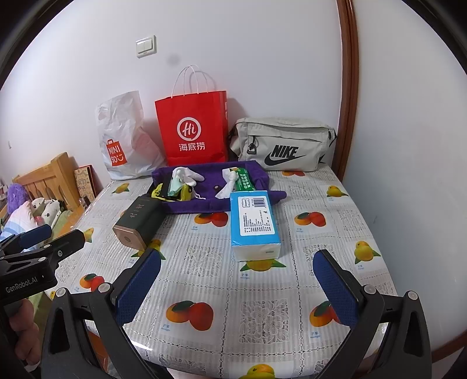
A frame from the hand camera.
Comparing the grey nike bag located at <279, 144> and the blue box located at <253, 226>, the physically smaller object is the blue box.
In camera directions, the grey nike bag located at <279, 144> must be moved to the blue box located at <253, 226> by 4.3 in to the left, 9.2 in down and 9.0 in back.
